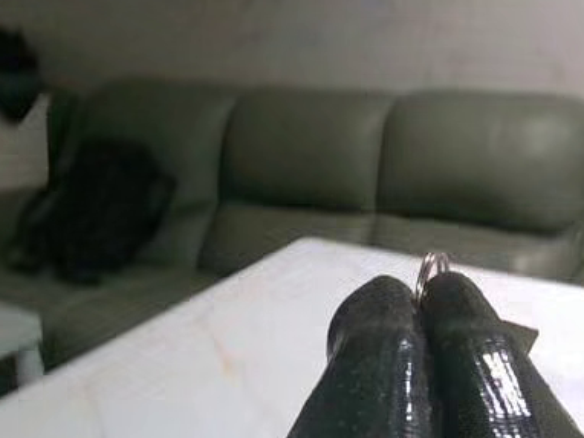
Input: From the camera, how far is the surface at <415, 302>, in metres?
Output: 0.092
Input: Which is the closer of the two, the surface at <500, 437> or the surface at <20, 406>?
Output: surface at <500, 437>
Input: i need the depth for the surface at <152, 420>
(in metres)
Output: 0.436
Input: Which is the closer of the two, the surface at <210, 307> or the surface at <123, 342>?
Output: surface at <123, 342>
Input: Find the distance between the surface at <173, 375> and the camera. (in metres)
Output: 0.498
